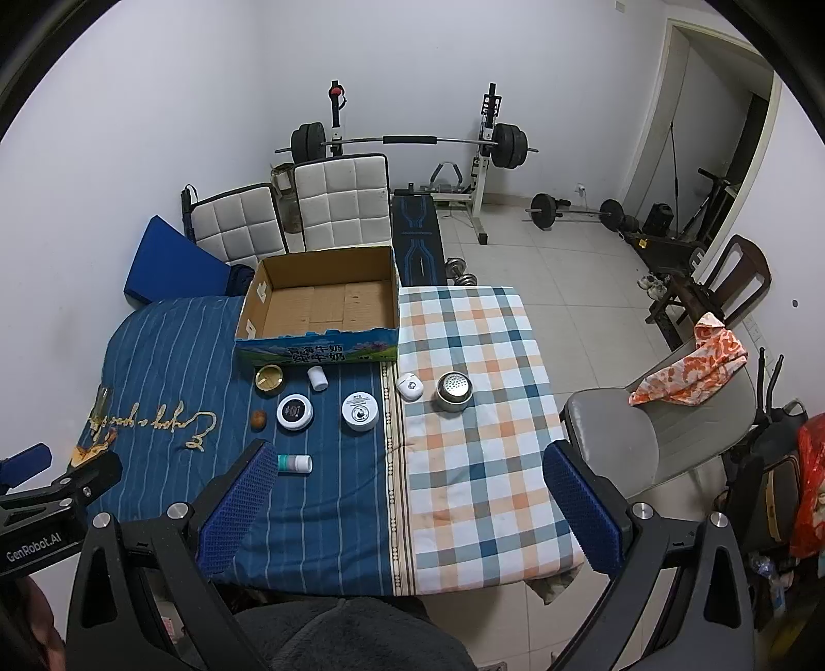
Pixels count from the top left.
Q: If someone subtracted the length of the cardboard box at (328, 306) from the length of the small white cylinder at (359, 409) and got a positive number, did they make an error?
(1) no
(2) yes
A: 2
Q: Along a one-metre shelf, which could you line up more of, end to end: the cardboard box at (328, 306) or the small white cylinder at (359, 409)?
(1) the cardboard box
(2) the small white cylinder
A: 2
